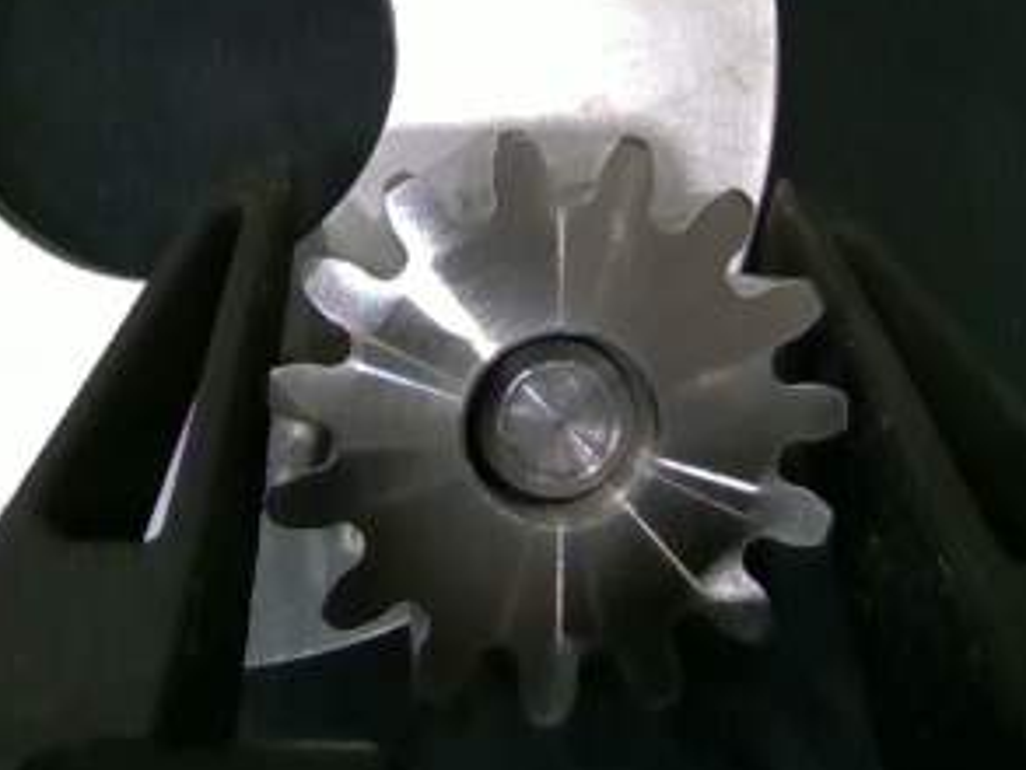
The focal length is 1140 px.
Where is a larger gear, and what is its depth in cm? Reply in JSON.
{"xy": [562, 418], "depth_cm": 9.7}
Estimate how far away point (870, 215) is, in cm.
14.2
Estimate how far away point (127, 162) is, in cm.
13.2
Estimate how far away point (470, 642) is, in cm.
9.5
